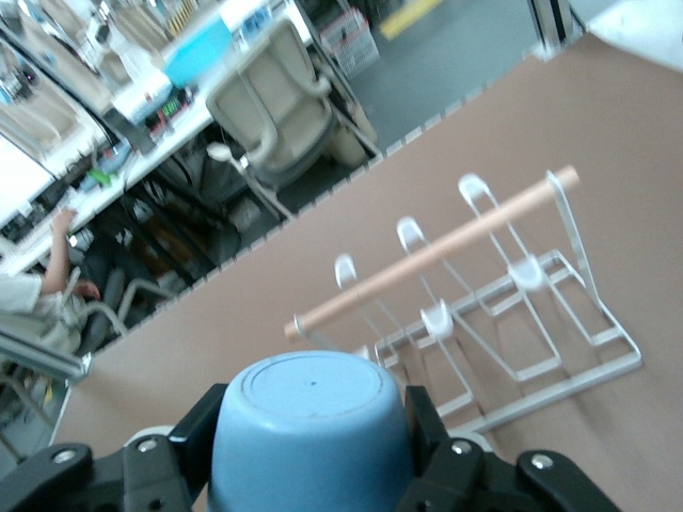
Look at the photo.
1. whether the point located at (311, 427) is farther from the viewer than the rack located at (512, 319)
(Y/N)
N
2. Find the distance between the spot at (18, 180) and the camera. Report lengths in mm.
about 2160mm
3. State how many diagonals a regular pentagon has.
A regular pentagon has five diagonals.
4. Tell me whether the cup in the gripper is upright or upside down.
Upside down
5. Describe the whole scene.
The tilted view looks over a brown tabletop where a white wire rack with a wooden bar stands, while a black gripper holds a light-blue cup in the foreground. Behind the table are a beige office chair, a seated person partly in view at the left, and a long white desk crowded with equipment.
6. Could you work out the distance between the point located at (311, 427) and the rack located at (512, 319) in mm?
about 370mm
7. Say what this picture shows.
A black gripper holds a light-blue cup over a brown table with a white wire rack on it, in a cluttered workspace.
